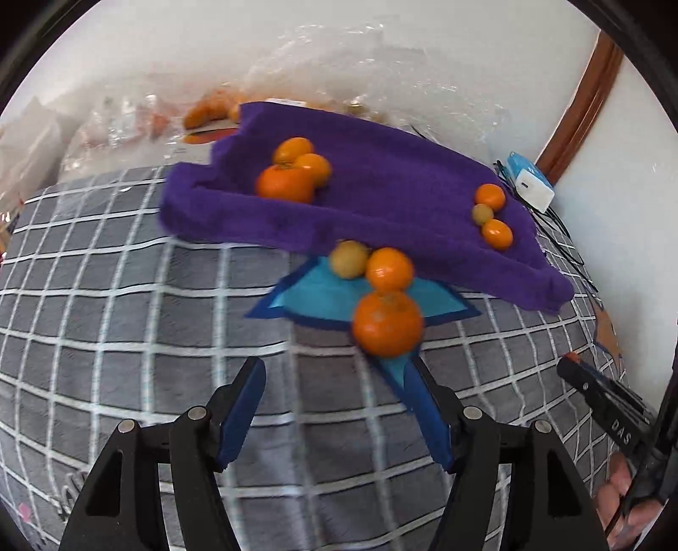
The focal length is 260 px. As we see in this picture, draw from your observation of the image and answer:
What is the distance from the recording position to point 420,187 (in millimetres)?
265

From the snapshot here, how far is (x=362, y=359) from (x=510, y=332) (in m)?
0.146

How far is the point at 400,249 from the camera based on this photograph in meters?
0.174

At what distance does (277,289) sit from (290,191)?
69 millimetres

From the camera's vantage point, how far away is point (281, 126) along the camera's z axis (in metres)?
0.250

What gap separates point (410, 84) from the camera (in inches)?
11.68

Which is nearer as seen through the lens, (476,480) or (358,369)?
(476,480)

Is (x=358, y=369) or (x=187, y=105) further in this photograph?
(x=187, y=105)

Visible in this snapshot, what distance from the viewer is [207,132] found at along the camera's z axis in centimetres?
25.7

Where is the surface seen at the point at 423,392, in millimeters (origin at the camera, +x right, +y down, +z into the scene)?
(33, 36, 88)

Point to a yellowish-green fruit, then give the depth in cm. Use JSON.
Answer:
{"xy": [348, 260], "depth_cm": 16.7}

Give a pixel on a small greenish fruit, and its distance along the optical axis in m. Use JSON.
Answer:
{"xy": [483, 213], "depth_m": 0.244}

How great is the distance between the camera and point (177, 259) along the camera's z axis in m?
0.153

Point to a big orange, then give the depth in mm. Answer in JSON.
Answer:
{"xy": [388, 324], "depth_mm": 137}

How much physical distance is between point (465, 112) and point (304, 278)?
39.7cm

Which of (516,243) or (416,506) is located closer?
(416,506)

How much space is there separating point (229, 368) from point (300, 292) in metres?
0.065

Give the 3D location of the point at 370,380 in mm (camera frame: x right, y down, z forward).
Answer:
(21, 50, 144)

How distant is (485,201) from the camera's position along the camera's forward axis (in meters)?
0.266

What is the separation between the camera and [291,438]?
4.54 inches
